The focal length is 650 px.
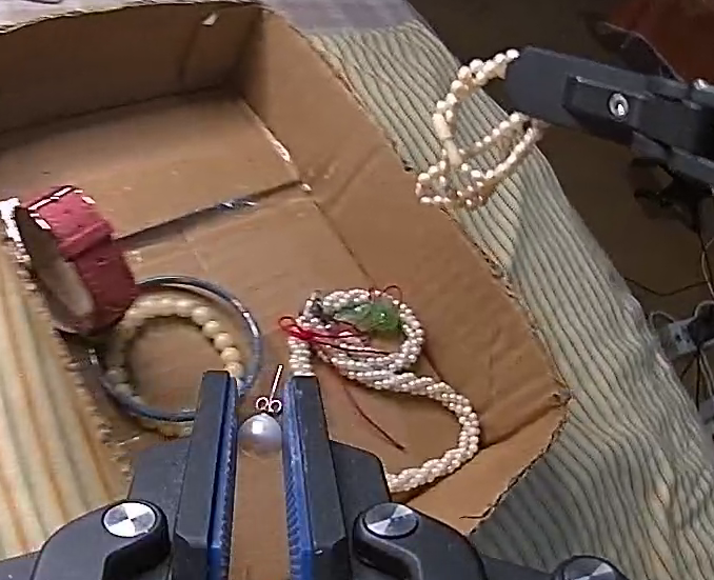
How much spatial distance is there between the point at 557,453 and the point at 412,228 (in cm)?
14.4

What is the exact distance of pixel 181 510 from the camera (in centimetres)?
7.8

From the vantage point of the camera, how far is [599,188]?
115.5cm

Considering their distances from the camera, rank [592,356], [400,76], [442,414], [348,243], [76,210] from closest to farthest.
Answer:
[76,210]
[442,414]
[348,243]
[592,356]
[400,76]

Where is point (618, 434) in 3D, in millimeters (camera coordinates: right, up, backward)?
(157, -87, -357)

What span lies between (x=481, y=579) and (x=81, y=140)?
0.29 metres

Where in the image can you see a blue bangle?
(241, 350)

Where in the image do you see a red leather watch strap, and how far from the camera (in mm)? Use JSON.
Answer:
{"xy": [84, 255], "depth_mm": 205}

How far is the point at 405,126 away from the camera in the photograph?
0.41m

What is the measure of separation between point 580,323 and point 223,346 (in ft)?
0.77

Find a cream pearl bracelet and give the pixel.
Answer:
(475, 138)

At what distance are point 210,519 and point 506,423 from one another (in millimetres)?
235

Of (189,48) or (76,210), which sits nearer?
(76,210)

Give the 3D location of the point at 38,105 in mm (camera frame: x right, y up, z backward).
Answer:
(-151, 87, -274)

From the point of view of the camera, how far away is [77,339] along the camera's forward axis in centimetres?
24.3

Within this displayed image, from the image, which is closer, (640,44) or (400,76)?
(400,76)

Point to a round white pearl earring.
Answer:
(261, 435)

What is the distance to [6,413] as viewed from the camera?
0.22m

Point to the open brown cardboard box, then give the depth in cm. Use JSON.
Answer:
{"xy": [394, 214], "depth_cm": 31.0}

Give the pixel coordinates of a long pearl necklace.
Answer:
[469,424]

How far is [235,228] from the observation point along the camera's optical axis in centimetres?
30.7

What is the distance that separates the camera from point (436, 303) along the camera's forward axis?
30.7cm

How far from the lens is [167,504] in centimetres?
8.4
